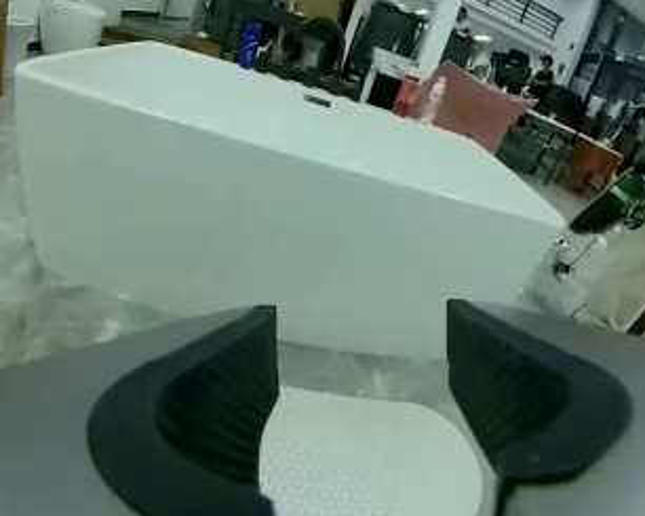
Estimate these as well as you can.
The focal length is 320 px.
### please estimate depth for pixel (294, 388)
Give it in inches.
About 33.6 inches.

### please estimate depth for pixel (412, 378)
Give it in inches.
About 38.1 inches.

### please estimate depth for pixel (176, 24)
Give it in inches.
About 129.8 inches.

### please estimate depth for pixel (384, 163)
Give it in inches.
About 27.0 inches.

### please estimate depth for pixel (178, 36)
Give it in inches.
About 110.1 inches.

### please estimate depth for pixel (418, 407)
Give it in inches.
About 34.9 inches.

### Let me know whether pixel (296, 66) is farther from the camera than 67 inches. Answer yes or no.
Yes.

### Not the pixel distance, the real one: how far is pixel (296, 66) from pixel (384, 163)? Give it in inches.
About 101.0 inches.

